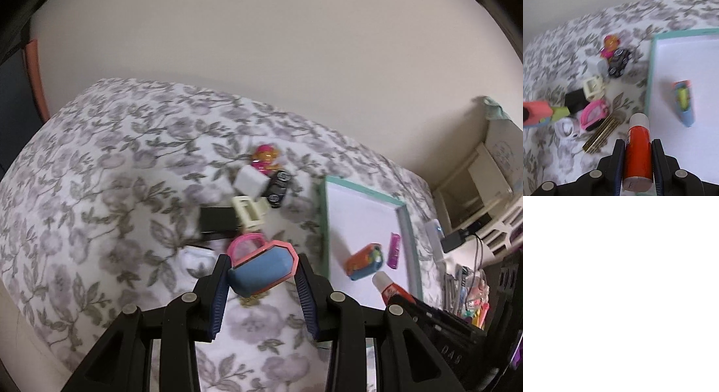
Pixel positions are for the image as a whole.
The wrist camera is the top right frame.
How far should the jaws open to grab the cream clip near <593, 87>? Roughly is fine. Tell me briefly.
Around 4 cm, I'd say.
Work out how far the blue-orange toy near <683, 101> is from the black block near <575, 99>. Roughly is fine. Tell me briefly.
Somewhere around 22 cm.
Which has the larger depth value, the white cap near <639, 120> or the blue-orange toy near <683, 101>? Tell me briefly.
The blue-orange toy sits farther back.
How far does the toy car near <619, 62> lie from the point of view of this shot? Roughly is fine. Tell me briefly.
Roughly 32 cm from the viewpoint.
